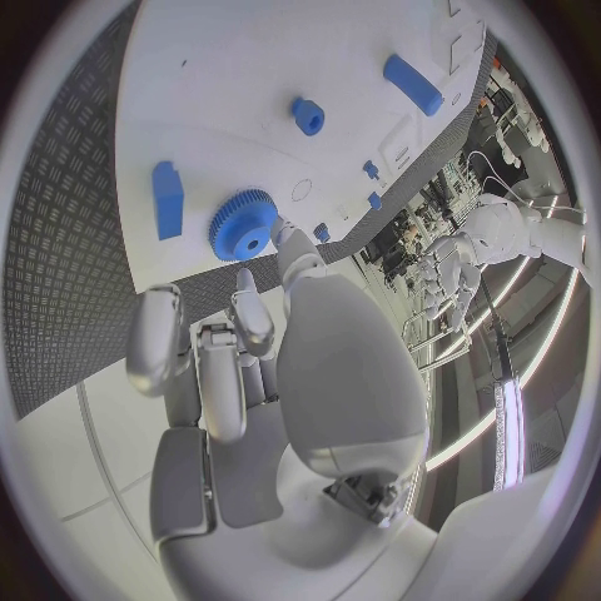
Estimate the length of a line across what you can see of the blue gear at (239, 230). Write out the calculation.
Real size: about 5.2 cm
Edge pixels: (230, 261), (253, 189)
Size in pixels = sqrt((253 - 230)^2 + (261 - 189)^2) = 76 px
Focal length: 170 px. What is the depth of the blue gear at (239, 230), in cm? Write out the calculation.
Distance = focal length * real size / size in pixels = 170 * 5.2 / 76 = 11.6 cm
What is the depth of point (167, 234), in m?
0.06
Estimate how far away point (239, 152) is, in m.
0.08
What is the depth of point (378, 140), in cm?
14.1
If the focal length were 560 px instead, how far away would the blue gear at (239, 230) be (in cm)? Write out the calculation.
Distance = focal length * real size / size in pixels = 560 * 5.2 / 76 = 38.3 cm
